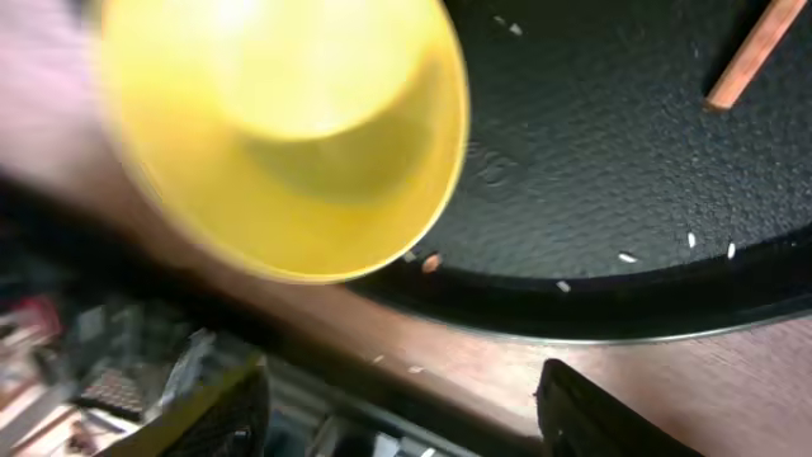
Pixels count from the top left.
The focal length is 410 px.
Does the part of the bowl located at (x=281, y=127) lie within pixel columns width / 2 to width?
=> no
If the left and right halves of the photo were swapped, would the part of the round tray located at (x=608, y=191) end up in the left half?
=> yes
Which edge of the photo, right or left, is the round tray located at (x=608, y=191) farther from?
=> left
